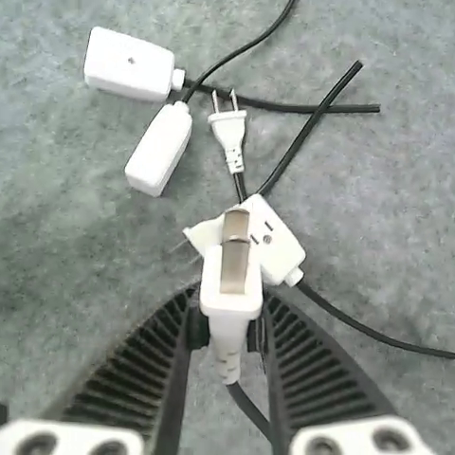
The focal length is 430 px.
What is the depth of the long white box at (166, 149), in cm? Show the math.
True size ≈ 2.3 cm
Opposite edges: (143, 136), (180, 157)
Size in pixels = √((180 - 143)² + (157 - 136)²) = 43 px
Distance = focal length × true size / size in pixels = 430 × 2.3 / 43 = 23.0 cm
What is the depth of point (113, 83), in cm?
25.2
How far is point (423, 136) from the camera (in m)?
0.304
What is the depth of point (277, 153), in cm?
28.3
